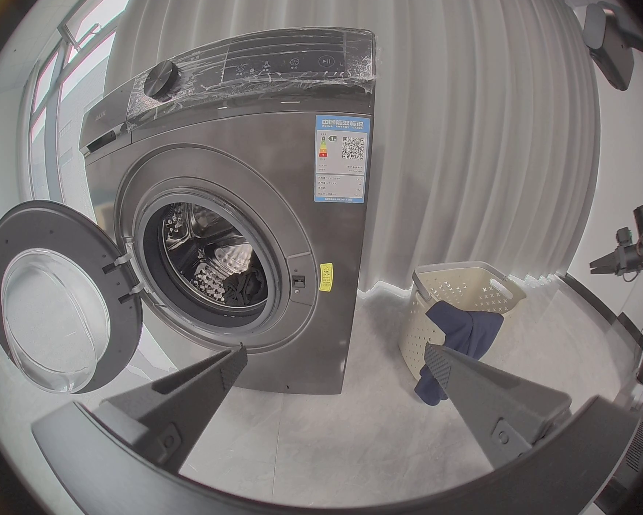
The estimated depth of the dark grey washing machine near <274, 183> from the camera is two hundred thirty-nine millimetres.
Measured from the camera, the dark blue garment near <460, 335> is three hundred fifty-six millimetres away.
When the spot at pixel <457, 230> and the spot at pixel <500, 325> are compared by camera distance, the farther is the spot at pixel <457, 230>.
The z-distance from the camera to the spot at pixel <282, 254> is three hundred millimetres.
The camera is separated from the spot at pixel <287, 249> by two hundred ninety-five millimetres.
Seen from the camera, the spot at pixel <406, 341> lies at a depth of six hundred eighteen millimetres.
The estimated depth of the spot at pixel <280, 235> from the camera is two hundred eighty-four millimetres.
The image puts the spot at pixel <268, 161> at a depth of two hundred twenty-five millimetres.
